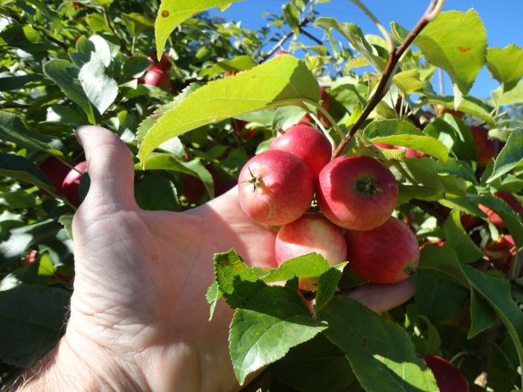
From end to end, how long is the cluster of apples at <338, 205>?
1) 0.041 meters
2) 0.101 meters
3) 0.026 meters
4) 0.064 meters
2
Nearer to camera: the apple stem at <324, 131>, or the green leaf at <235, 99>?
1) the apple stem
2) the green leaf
2
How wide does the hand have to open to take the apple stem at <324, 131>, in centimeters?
0.2 centimeters.
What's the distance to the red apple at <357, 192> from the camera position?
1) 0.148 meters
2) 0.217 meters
2
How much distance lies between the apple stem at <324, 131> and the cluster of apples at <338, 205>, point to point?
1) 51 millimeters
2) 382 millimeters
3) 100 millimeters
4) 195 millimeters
1
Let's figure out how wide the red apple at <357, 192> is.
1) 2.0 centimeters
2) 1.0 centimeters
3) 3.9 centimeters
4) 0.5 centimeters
3
